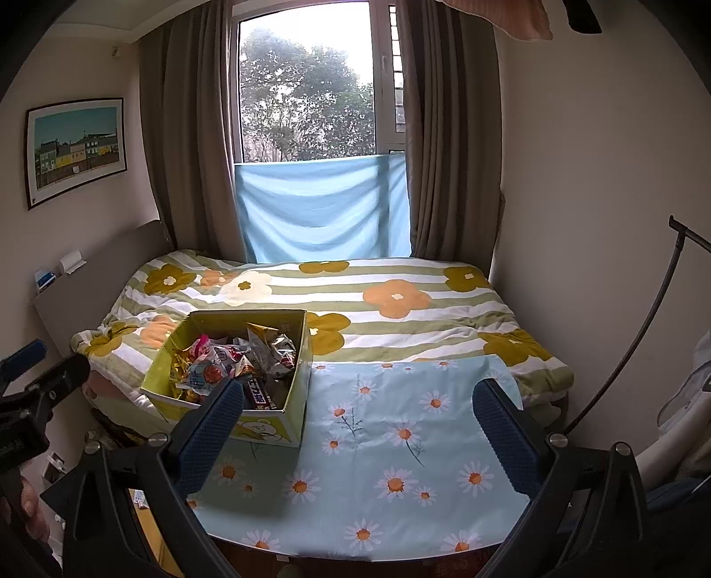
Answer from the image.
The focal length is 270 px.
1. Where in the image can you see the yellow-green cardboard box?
(273, 429)
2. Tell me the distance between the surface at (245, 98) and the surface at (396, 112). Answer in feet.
3.1 ft
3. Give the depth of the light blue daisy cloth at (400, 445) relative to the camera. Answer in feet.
1.4 ft
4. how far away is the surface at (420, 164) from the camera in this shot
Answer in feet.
4.1 ft
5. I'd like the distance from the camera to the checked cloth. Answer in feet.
not in this picture
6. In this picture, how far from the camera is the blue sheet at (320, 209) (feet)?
5.1 ft
